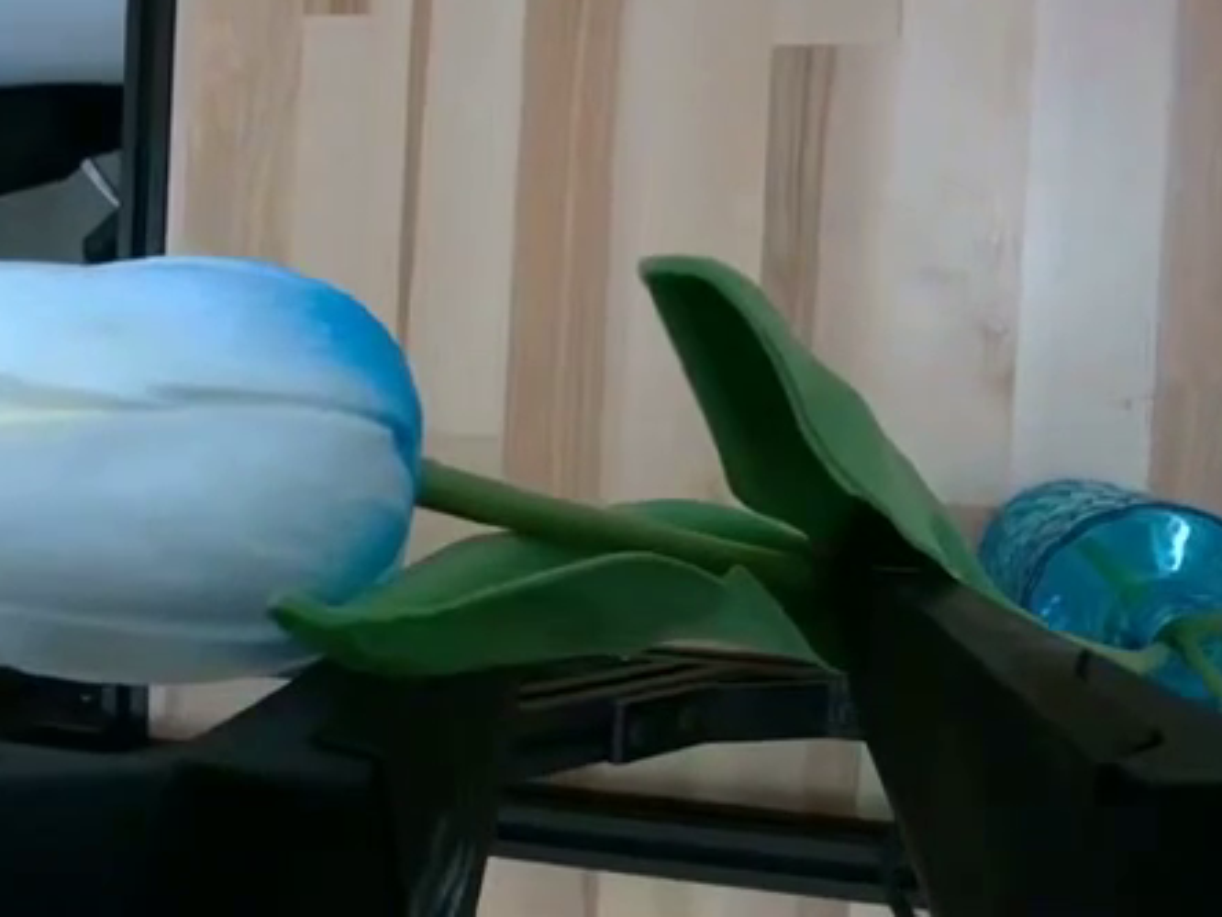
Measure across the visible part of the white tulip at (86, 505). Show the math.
Actual span ≈ 3.8 cm
Edge pixels: (84, 678), (89, 268)
Apparent span = √((89 - 84)² + (678 - 268)²) = 410 px
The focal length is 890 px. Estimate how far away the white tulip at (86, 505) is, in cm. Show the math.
Depth = focal length · actual span / apparent span = 890 · 3.8 / 410 = 8.2 cm
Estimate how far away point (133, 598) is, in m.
0.08
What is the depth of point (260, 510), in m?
0.08
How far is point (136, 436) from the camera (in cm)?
7.9
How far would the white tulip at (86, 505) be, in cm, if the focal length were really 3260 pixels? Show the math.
Depth = focal length · actual span / apparent span = 3260 · 3.8 / 410 = 30.2 cm
